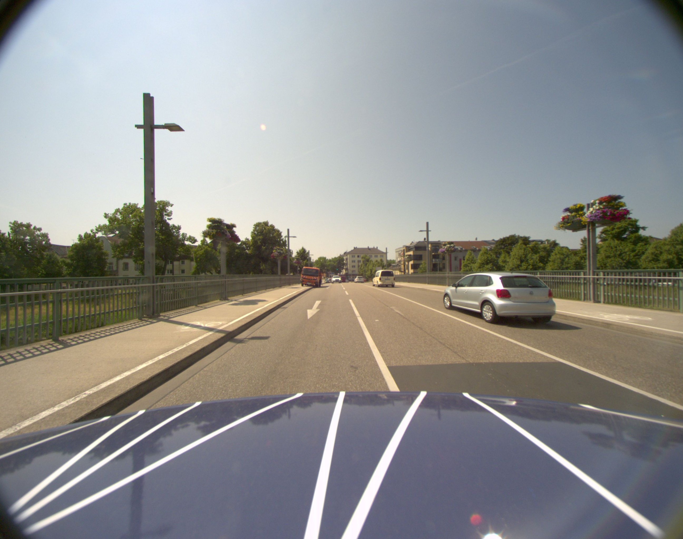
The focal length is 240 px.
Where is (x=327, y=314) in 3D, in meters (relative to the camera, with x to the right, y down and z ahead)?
(-0.60, 1.64, 9.41)

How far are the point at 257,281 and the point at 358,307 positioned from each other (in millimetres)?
9613

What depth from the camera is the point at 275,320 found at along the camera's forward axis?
841 centimetres

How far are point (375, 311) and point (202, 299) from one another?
24.5 ft

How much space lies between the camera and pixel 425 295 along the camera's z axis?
1587 centimetres

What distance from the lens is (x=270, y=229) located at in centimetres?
5733

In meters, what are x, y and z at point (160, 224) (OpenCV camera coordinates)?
(-37.56, -9.82, 49.36)

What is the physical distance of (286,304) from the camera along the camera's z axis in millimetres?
12217

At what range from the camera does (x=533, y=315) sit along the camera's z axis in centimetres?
551

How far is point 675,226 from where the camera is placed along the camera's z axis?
50.1m

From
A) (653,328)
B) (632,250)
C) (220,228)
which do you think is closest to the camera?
(653,328)

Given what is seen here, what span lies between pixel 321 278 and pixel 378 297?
14533 mm

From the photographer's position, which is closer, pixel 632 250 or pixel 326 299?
pixel 326 299

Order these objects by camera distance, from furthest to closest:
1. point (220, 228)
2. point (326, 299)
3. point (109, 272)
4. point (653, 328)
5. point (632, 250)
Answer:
point (109, 272), point (632, 250), point (326, 299), point (220, 228), point (653, 328)

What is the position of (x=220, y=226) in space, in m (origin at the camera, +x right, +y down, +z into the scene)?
(-5.98, -2.24, 11.72)

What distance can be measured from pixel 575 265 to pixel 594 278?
50.3m

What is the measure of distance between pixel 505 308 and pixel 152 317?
10.2 metres

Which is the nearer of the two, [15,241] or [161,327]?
[161,327]

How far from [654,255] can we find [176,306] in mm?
73994

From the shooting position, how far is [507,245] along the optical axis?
6002 cm

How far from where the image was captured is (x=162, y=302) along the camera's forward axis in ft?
26.4

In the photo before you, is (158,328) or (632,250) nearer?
(158,328)

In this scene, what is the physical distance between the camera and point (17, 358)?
14.5 ft
